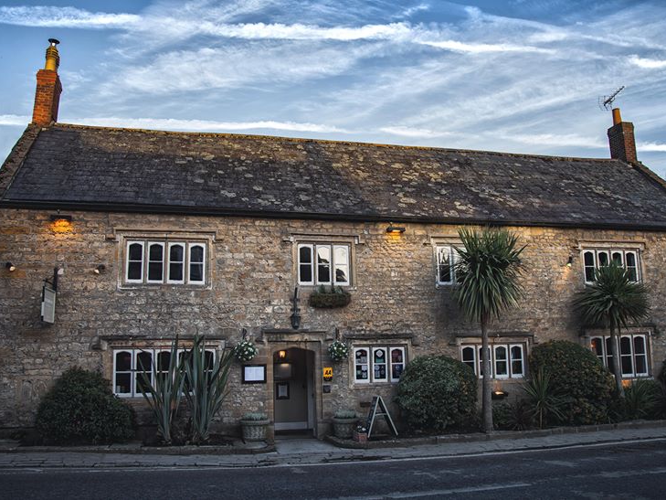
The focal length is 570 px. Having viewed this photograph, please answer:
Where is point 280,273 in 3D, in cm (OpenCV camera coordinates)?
(-135, 62, 1470)

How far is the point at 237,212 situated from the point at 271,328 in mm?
3099

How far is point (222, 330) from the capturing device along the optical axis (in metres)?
14.1

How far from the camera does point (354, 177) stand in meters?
17.2

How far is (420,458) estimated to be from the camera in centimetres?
1165

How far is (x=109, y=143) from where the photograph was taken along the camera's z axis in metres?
16.7

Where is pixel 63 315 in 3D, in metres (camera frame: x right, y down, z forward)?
(-6.39, 1.56, 13.43)

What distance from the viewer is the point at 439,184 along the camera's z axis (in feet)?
58.3

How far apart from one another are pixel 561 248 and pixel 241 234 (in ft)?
30.7

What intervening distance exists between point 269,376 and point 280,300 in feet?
6.30

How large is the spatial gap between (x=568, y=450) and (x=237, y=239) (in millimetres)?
9173

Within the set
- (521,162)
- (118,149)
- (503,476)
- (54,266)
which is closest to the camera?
(503,476)

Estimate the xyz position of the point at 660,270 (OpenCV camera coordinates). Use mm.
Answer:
(10071, 618, 17462)

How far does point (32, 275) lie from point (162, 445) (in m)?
5.11

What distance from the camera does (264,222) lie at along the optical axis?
1487 centimetres

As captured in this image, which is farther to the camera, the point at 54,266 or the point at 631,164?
the point at 631,164

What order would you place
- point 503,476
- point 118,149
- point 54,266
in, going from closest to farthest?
1. point 503,476
2. point 54,266
3. point 118,149

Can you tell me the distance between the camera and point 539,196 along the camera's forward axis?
1801 centimetres

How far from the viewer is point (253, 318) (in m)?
14.3

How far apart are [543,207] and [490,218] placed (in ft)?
7.60

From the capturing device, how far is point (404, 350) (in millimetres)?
15174
